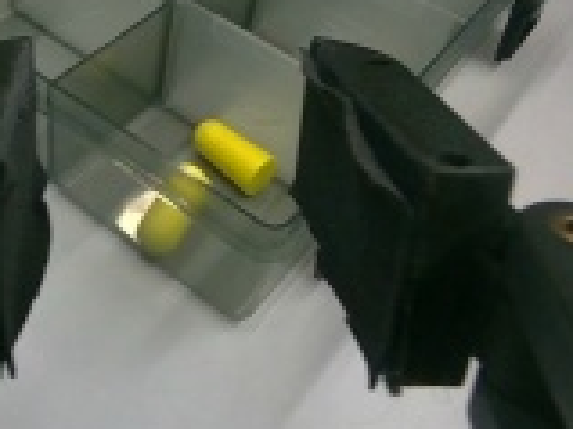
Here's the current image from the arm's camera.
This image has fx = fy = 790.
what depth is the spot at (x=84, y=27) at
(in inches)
9.1
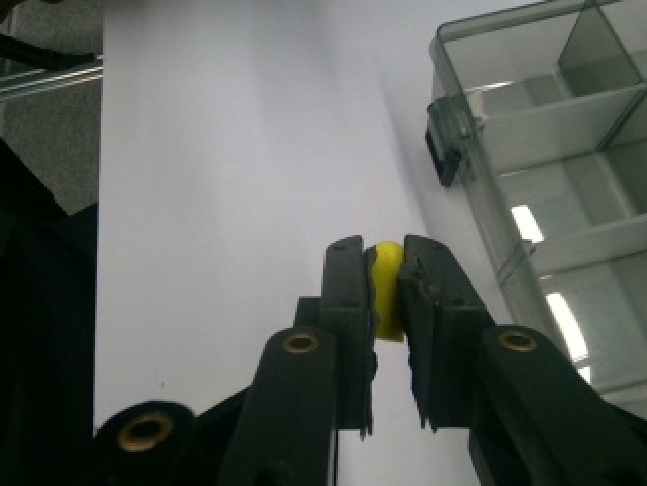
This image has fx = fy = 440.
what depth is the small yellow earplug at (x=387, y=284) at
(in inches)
3.6
